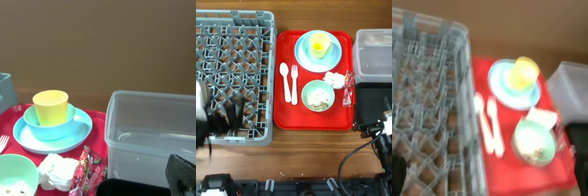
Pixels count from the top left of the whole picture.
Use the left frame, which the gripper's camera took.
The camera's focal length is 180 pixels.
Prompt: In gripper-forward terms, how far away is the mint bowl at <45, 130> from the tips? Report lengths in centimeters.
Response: roughly 23.2 cm

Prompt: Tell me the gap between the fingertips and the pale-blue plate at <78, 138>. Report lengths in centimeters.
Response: roughly 30.1 cm

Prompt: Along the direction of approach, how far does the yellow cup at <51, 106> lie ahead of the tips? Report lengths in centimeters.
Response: roughly 24.3 cm

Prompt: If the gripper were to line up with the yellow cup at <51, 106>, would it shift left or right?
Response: left

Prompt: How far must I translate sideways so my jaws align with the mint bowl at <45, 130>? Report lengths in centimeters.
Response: left by 7.5 cm

